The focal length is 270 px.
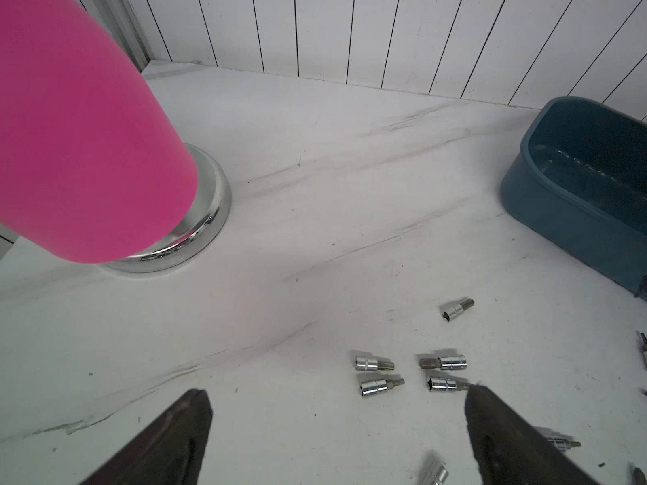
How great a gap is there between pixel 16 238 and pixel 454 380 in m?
0.422

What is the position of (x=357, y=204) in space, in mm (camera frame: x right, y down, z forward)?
(38, -40, 306)

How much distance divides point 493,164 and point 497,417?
350 millimetres

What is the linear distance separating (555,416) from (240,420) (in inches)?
9.97

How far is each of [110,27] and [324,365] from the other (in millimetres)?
475

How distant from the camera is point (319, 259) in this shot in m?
0.273

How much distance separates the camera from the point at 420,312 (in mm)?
255

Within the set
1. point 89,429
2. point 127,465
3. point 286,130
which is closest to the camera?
point 127,465

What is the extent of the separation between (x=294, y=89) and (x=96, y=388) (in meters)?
0.392

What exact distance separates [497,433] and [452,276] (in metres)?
0.215

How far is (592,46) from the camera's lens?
365mm

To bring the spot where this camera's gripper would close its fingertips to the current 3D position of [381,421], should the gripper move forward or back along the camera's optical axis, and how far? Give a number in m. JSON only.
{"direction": "forward", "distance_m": 0.118}

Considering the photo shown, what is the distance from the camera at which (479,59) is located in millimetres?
390

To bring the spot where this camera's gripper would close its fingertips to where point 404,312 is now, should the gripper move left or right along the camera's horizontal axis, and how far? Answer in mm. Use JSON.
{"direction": "right", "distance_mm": 76}

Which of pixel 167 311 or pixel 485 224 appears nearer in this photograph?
pixel 167 311

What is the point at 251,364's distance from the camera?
0.226 metres

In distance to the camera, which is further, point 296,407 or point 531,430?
point 296,407

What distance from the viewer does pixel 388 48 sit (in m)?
0.389

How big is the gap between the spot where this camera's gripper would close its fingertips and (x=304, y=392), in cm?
13.9

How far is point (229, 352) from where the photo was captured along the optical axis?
8.99 inches

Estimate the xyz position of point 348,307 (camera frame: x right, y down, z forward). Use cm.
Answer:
(2.3, 5.6, 25.2)

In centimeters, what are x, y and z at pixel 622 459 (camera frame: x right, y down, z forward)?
(23.3, 15.9, 21.2)

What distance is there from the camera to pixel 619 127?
1.065 feet

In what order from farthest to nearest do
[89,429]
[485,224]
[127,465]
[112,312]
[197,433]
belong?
[485,224] → [112,312] → [89,429] → [197,433] → [127,465]

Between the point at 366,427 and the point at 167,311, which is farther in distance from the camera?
the point at 167,311

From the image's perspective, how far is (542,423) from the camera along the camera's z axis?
22.0 cm

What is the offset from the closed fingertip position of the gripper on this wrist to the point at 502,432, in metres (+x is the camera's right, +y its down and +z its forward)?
(0.048, -0.003, -0.023)
